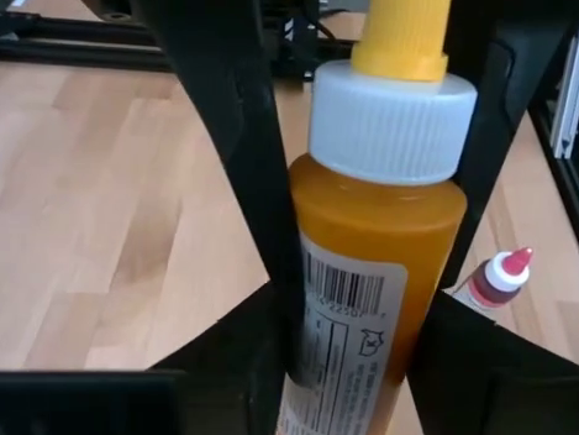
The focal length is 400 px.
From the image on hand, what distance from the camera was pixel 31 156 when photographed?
456mm

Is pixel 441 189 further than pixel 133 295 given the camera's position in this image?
No

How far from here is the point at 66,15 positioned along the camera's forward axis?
601 mm

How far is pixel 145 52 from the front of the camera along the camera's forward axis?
0.548 metres

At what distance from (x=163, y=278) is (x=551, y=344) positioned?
36.3 centimetres

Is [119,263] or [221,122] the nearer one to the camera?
[221,122]

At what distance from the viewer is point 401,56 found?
64 millimetres

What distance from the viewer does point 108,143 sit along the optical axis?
1.544ft

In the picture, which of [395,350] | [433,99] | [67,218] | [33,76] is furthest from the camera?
[33,76]

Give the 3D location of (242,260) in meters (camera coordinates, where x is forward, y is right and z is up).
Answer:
(0.391, -0.045, -0.041)

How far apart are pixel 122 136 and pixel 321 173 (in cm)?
45.8

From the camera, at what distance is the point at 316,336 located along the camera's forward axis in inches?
3.33

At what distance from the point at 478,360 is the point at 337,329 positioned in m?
0.028

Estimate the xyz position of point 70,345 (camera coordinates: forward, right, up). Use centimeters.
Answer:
(34.2, -18.3, -10.7)

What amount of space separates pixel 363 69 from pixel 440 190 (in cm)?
2.6

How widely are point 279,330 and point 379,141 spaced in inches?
1.61

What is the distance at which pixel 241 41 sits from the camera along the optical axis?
6.5 cm

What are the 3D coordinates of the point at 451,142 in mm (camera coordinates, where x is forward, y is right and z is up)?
(67, 28, 13)

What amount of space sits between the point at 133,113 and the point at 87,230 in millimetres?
169

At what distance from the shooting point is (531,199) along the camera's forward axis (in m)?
0.443

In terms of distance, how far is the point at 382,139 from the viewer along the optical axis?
6.5cm

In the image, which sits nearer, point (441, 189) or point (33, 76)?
point (441, 189)

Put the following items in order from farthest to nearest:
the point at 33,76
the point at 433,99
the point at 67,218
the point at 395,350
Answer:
the point at 33,76
the point at 67,218
the point at 395,350
the point at 433,99
